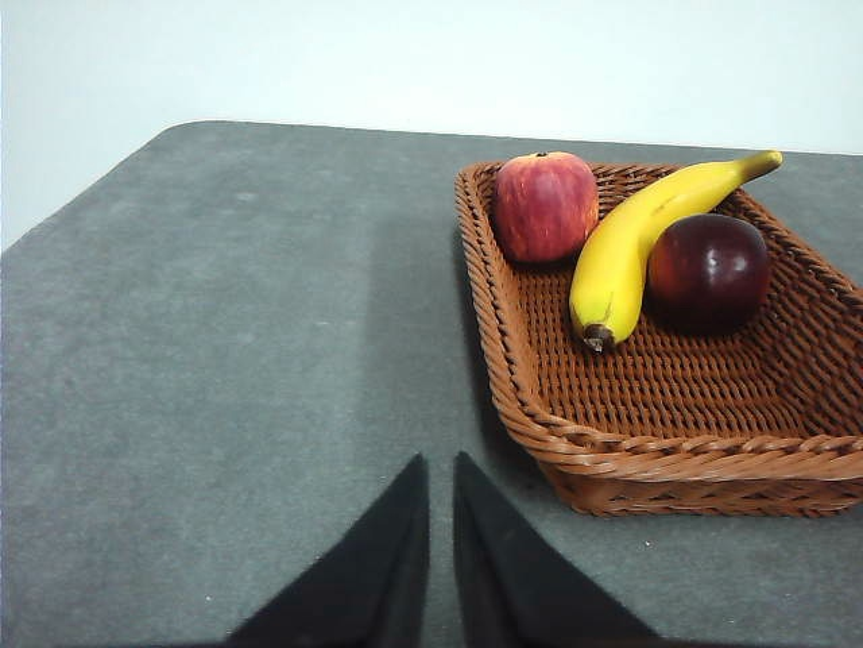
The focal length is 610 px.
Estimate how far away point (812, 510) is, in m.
0.256
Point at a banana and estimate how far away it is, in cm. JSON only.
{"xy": [634, 243], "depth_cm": 35.4}
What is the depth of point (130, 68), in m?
0.642
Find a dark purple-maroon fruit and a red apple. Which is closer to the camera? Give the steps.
Dark purple-maroon fruit: at (711, 270), depth ≈ 31.9 cm
Red apple: at (546, 204), depth ≈ 36.4 cm
Depths: 31.9 < 36.4
Closer: dark purple-maroon fruit
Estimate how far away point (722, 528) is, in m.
0.254
